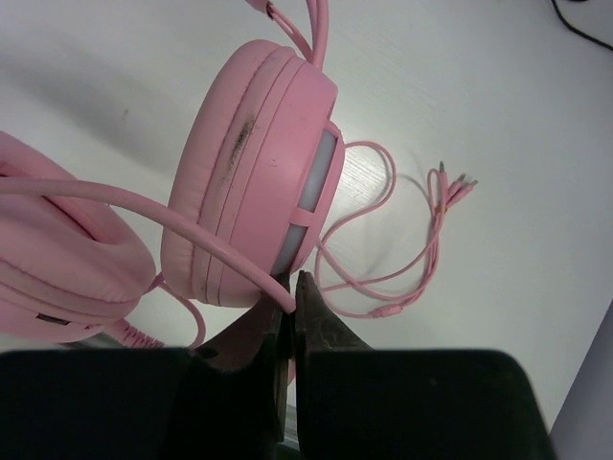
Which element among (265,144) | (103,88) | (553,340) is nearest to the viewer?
(265,144)

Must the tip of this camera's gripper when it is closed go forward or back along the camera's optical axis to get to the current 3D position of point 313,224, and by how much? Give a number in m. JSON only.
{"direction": "back", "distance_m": 0.019}

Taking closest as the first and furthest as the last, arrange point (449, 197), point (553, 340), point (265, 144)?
point (265, 144) < point (449, 197) < point (553, 340)

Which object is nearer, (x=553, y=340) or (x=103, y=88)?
(x=103, y=88)

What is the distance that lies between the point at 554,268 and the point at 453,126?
0.248 m

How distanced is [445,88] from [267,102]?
40.1 centimetres

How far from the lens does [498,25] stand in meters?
0.467

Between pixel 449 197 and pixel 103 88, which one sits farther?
pixel 449 197

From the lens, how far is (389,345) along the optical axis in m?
0.454

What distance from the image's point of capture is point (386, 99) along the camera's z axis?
1.421 ft

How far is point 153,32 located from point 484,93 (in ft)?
1.260

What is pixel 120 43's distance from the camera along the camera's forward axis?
0.357 metres

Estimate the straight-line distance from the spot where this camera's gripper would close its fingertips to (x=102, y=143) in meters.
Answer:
0.302

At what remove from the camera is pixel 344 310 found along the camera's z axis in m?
0.436

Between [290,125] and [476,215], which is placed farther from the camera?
[476,215]

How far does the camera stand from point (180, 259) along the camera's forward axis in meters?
0.128

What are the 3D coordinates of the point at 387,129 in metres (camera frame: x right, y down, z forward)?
(0.091, -0.119, 0.436)

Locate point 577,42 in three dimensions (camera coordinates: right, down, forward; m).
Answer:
(0.360, -0.255, 0.501)

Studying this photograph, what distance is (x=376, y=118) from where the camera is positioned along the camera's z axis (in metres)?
0.432

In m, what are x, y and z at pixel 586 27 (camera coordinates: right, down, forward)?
(0.374, -0.276, 0.504)

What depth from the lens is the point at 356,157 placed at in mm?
428

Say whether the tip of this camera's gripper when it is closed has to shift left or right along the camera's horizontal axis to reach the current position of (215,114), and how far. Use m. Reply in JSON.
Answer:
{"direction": "left", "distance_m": 0.024}

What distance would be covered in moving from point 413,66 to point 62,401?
480 mm

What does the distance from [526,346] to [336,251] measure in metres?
0.308

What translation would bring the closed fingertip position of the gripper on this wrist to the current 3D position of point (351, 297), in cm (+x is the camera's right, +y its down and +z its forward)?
(5.6, 5.5, 28.8)

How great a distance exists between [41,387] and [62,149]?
1.280ft

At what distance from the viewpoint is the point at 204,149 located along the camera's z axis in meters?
0.119
